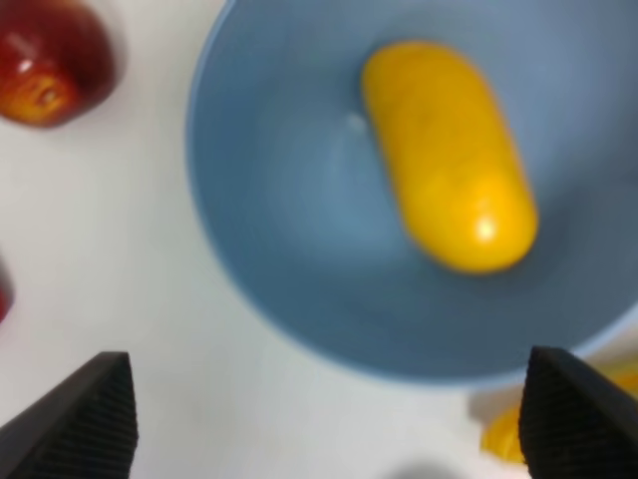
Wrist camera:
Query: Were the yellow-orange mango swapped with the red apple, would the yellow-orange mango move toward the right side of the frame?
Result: no
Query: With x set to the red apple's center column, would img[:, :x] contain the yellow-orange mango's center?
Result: no
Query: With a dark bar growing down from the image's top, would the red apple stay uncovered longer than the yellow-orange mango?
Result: no
